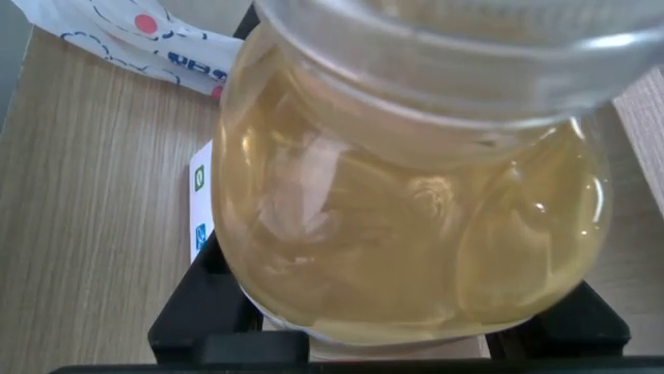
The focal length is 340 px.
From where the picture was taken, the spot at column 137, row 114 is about 25.4 centimetres away.
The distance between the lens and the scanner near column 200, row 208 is 23.2 centimetres.
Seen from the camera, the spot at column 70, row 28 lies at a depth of 23.7 centimetres.
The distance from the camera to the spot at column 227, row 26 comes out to 33.7 centimetres.
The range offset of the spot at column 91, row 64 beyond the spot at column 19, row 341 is 7.0 centimetres.
